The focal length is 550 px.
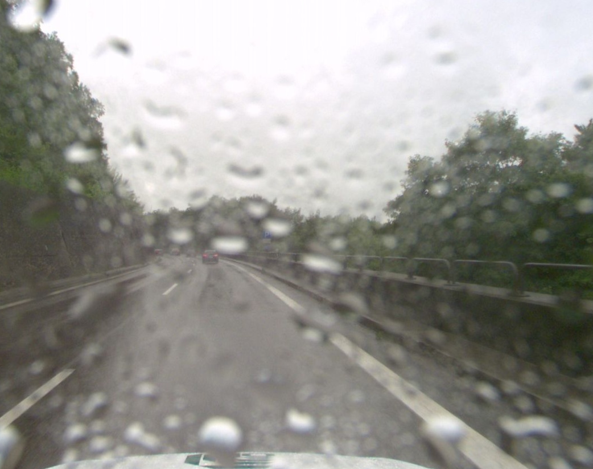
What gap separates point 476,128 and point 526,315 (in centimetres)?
2769

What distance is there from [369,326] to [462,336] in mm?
2332

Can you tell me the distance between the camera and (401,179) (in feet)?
115

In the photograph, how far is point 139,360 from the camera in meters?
7.45

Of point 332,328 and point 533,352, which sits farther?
point 332,328

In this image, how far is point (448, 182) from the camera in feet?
106

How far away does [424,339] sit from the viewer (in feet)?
26.6

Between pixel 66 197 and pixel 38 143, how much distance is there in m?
11.3

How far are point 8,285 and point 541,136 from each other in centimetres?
2933

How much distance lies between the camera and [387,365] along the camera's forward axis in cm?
722

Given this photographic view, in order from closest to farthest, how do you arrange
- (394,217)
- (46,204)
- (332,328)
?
(332,328) → (46,204) → (394,217)

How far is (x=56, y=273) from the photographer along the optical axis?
24.1 m

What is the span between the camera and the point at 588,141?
117 ft

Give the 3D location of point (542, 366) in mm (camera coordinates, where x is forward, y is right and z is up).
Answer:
(6378, 2590, -1420)

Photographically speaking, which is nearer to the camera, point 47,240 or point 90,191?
point 47,240

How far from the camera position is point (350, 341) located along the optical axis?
889 centimetres

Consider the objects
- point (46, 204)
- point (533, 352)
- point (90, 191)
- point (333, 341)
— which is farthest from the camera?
point (90, 191)

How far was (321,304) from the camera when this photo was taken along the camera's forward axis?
50.0 ft

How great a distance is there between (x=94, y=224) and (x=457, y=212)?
74.1ft

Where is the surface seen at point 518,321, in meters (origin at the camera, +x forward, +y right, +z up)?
(6.94, 2.56, -1.03)

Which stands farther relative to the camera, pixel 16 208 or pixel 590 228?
pixel 590 228

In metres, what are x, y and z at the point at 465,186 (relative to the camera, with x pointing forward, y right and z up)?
(38.08, 10.72, 3.06)

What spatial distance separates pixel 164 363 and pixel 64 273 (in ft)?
66.5
